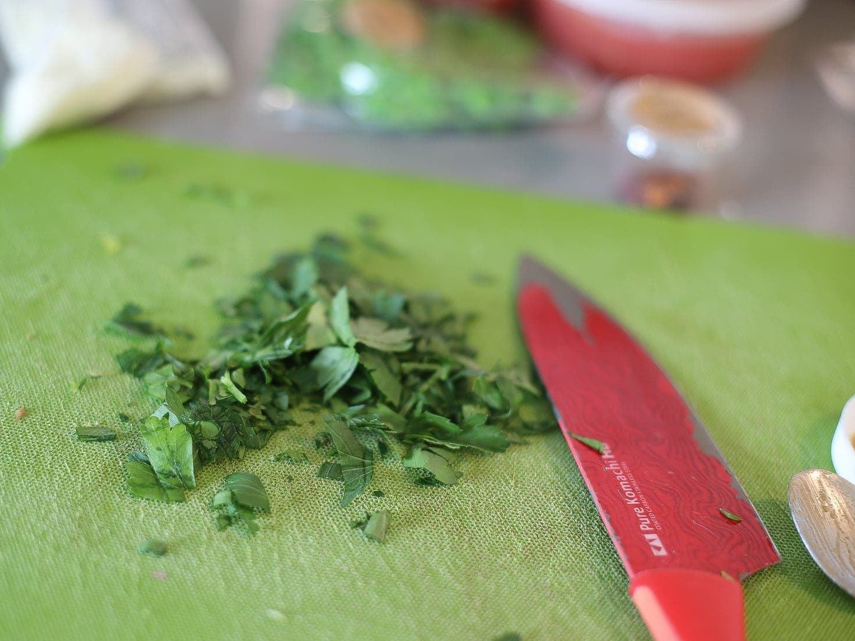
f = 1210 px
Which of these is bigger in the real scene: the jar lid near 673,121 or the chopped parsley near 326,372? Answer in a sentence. The chopped parsley wins.
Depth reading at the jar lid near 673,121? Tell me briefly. About 615 mm.
